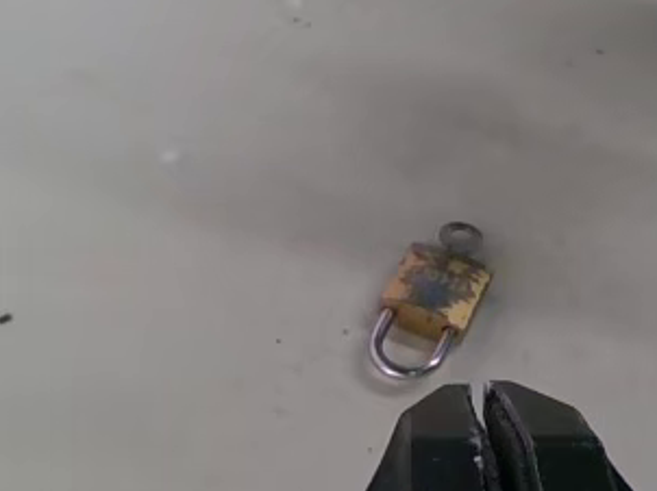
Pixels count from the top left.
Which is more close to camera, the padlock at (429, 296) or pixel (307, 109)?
the padlock at (429, 296)

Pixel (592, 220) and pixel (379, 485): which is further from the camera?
pixel (592, 220)

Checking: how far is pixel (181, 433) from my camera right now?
approximately 7.5 inches

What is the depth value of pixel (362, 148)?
approximately 10.2 inches

